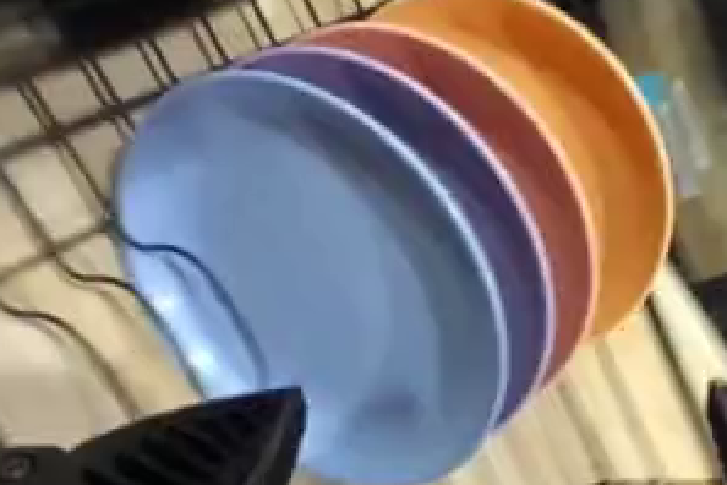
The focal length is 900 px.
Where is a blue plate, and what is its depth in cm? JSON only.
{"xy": [348, 312], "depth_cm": 36.2}
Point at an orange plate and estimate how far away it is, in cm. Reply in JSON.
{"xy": [527, 42], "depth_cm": 37.1}
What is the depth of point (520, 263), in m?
0.324
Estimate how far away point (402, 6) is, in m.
0.377
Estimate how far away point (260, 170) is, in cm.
34.9
